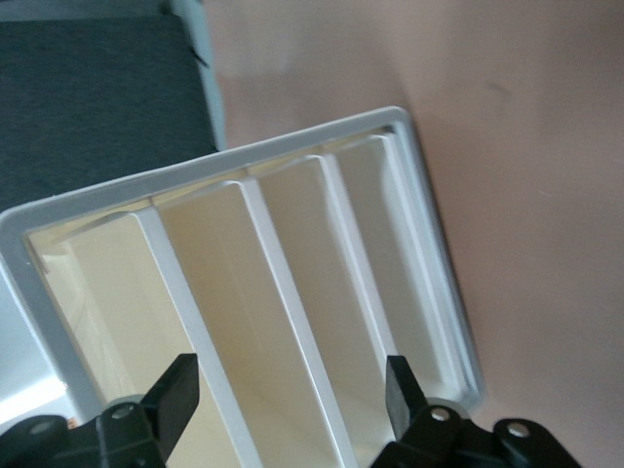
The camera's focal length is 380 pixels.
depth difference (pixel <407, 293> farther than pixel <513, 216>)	3 in
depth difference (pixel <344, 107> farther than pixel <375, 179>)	2 in
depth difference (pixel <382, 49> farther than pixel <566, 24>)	4 in
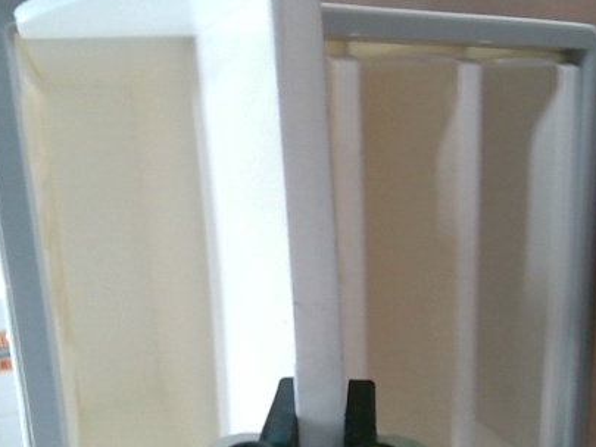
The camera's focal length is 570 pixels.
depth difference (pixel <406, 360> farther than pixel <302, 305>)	6 in
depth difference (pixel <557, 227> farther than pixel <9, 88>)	4 in
